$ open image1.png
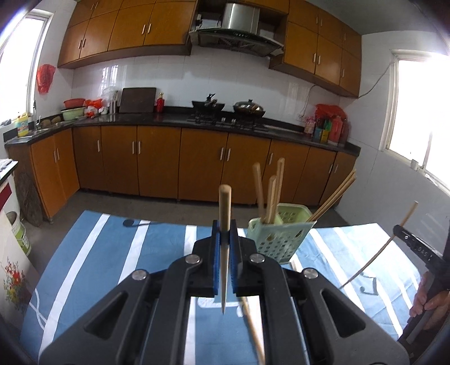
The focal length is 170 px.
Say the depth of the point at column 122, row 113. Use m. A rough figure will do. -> Roughly 1.6 m from the viewpoint.
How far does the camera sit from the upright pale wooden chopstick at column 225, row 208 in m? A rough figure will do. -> It's 0.1 m away.
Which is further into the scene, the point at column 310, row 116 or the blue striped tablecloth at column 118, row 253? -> That would be the point at column 310, row 116.
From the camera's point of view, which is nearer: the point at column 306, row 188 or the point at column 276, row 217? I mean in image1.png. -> That's the point at column 276, row 217.
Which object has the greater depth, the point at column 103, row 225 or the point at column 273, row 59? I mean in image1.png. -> The more distant is the point at column 273, row 59.
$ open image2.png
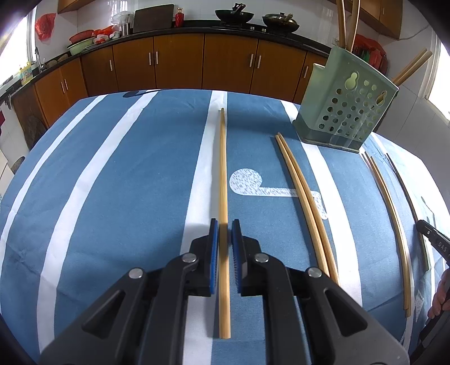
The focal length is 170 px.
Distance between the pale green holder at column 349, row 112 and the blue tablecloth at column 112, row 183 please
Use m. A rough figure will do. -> About 0.3 m.
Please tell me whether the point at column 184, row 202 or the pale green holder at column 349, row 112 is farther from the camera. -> The pale green holder at column 349, row 112 is more distant.
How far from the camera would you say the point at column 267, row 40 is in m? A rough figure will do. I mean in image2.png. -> 0.9 m.
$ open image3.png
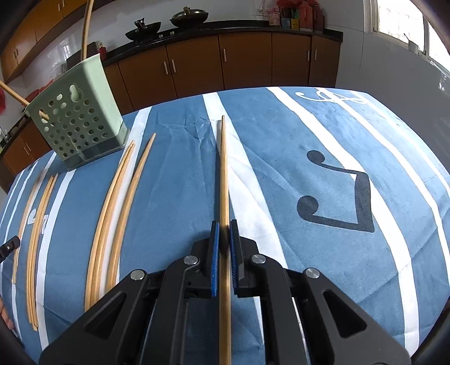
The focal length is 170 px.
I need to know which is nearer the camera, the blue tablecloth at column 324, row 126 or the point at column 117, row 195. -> The point at column 117, row 195, it seems.
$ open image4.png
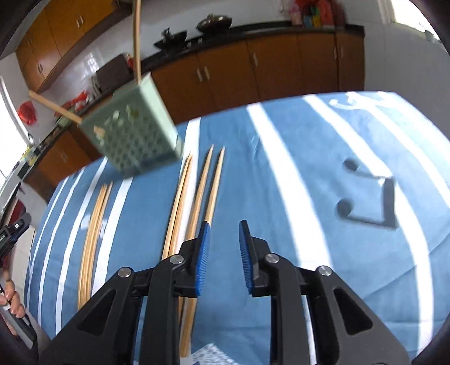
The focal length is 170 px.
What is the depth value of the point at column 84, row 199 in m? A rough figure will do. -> About 0.3 m.
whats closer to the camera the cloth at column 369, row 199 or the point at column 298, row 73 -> It's the cloth at column 369, row 199.
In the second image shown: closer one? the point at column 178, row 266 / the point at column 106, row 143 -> The point at column 178, row 266 sits closer.
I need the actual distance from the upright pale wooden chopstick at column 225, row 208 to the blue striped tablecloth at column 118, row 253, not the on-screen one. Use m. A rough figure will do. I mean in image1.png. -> The distance is about 0.4 m.
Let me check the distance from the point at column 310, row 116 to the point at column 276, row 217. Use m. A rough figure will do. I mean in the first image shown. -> I'd say 2.1 m.
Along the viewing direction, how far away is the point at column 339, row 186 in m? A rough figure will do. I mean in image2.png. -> Around 0.2 m.
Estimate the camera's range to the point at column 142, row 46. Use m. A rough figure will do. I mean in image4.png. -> Its depth is about 1.3 m.
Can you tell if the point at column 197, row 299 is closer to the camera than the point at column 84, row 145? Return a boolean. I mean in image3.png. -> true
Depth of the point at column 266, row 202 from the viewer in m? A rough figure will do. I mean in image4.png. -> Somewhere near 0.2 m.
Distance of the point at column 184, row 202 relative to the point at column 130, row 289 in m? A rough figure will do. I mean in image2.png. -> The distance is about 0.1 m.
